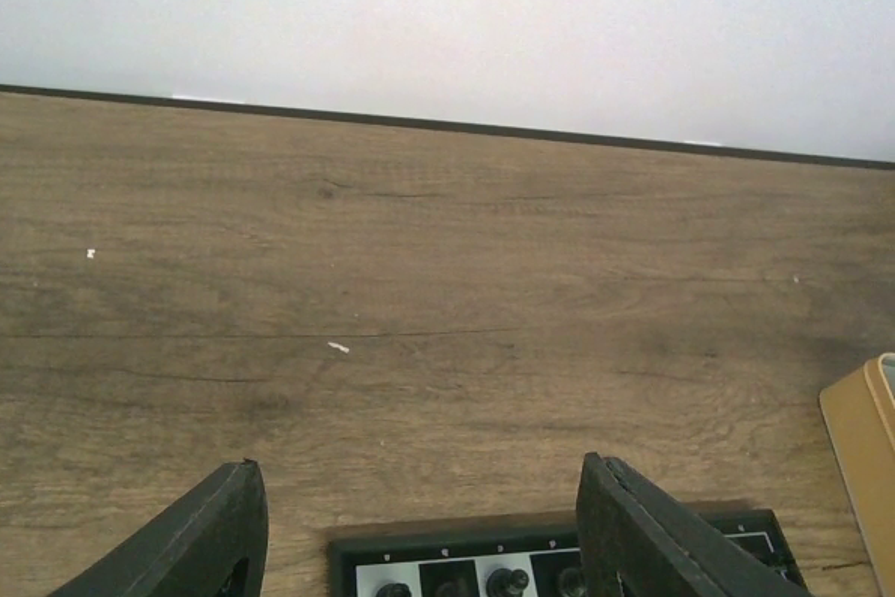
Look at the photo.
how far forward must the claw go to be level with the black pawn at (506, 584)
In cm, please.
About 14 centimetres.
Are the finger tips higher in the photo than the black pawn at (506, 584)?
Yes.
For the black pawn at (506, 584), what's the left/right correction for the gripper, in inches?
2 inches right or so.
